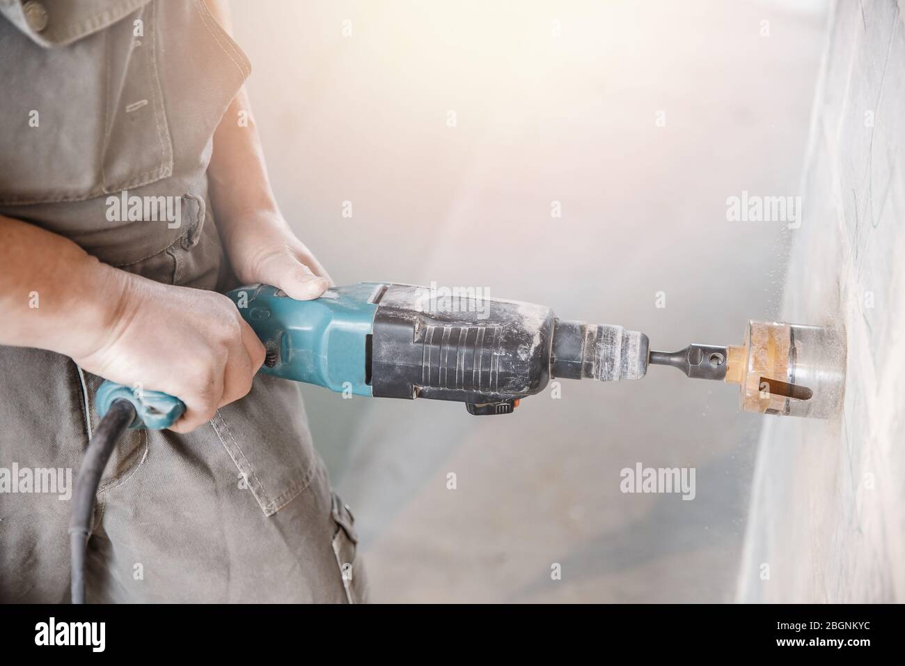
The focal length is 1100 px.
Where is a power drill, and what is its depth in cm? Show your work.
Location: (466, 364)
Endpoints: (102, 385), (841, 336)
Size in pixels = sqrt((841 - 102)^2 + (385 - 336)^2) = 741 px
Real size ≈ 52.9 cm
Depth = focal length * real size / size in pixels = 1100 * 52.9 / 741 = 78.5 cm
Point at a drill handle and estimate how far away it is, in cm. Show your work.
Location: (144, 405)
Endpoints: (96, 394), (181, 415)
Size in pixels = sqrt((181 - 96)^2 + (415 - 394)^2) = 88 px
Real size ≈ 5.9 cm
Depth = focal length * real size / size in pixels = 1100 * 5.9 / 88 = 73.8 cm
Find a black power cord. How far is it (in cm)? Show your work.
Location: (90, 487)
Endpoints: (72, 602), (117, 400)
Size in pixels = sqrt((117 - 72)^2 + (602 - 400)^2) = 207 px
Real size ≈ 13.3 cm
Depth = focal length * real size / size in pixels = 1100 * 13.3 / 207 = 70.7 cm
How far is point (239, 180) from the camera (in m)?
0.899
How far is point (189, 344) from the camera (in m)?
0.730
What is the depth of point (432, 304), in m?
0.813
